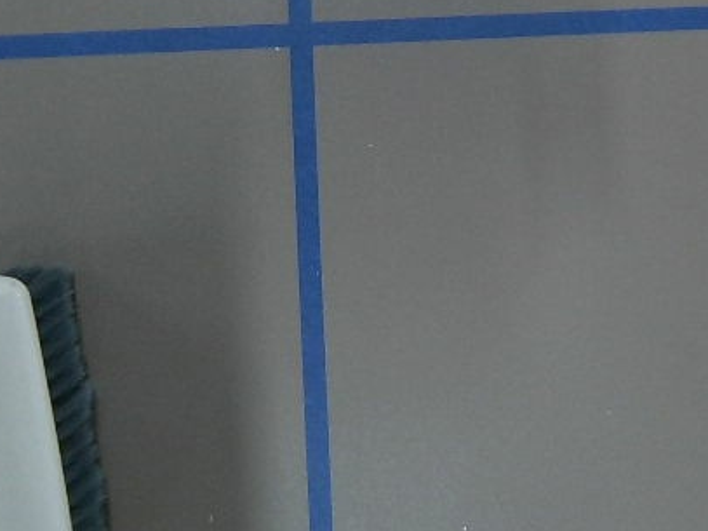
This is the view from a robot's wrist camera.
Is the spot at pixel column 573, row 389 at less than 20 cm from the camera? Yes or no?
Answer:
no
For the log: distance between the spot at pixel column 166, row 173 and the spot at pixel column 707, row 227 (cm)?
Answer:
Straight line: 23.3 cm.
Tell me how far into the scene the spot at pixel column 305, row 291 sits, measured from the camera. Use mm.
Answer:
It's roughly 347 mm from the lens.
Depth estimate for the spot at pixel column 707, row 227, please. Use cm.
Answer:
The spot at pixel column 707, row 227 sits about 33.9 cm away.
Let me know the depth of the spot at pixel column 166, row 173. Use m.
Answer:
Its depth is about 0.347 m.
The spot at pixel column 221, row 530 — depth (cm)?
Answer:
35.2 cm from the camera.
